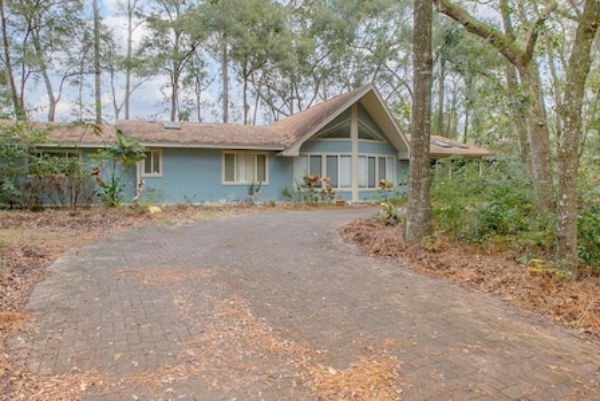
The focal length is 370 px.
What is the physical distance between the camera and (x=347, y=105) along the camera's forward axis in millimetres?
14370

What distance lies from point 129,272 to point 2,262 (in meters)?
1.89

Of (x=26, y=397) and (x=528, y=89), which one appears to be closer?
(x=26, y=397)

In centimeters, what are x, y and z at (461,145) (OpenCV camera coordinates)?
(802, -282, 1981)

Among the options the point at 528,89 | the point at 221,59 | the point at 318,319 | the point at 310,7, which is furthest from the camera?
the point at 221,59

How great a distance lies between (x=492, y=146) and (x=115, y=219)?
1373cm

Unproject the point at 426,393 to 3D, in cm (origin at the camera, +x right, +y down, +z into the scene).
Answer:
(83, 130, 268)

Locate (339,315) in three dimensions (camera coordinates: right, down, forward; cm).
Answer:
(38, 117, 394)

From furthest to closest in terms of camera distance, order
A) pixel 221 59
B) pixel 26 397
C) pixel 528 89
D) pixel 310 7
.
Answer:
pixel 221 59 → pixel 310 7 → pixel 528 89 → pixel 26 397

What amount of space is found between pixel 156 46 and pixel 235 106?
247 inches

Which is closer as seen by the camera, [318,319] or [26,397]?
[26,397]

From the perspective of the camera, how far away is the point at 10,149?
968 cm

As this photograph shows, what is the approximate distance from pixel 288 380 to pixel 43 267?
4560 mm

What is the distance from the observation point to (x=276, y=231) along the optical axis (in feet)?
28.8

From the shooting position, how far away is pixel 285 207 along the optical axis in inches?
554

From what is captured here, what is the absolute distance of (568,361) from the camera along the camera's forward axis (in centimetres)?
327

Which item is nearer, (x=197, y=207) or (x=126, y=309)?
(x=126, y=309)

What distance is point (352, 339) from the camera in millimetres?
3406

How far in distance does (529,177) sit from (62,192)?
12184 millimetres

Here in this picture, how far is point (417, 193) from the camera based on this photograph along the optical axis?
22.4 ft

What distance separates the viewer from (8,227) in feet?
26.9

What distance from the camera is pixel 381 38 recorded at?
73.8ft

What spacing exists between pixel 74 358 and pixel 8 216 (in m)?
8.96
